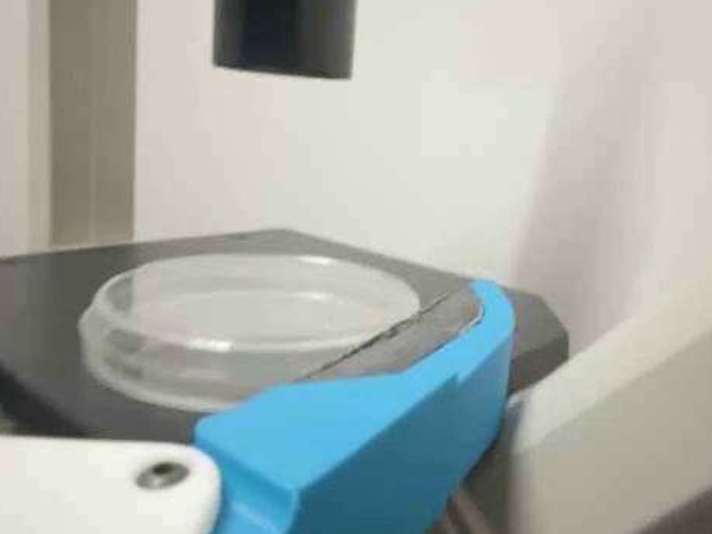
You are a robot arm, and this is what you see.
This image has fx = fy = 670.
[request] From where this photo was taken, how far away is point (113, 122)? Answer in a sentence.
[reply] I'd say 318 millimetres.
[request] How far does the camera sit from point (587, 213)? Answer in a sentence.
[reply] It's 395 millimetres away.
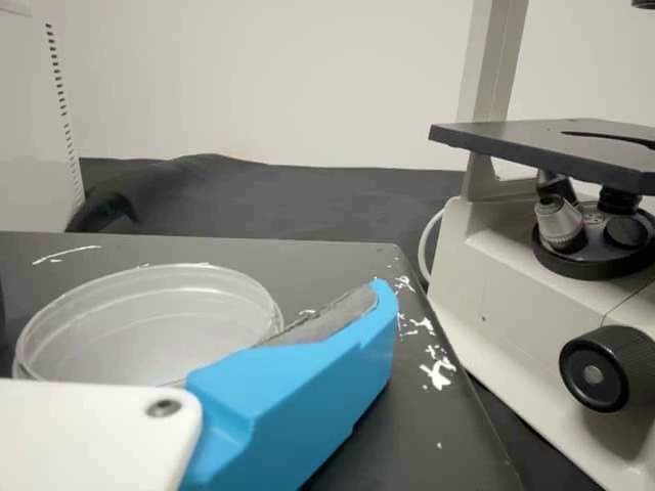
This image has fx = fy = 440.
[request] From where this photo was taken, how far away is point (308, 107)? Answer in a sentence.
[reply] I'd say 1009 millimetres.
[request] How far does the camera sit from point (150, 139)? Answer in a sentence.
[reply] It's 1064 millimetres away.
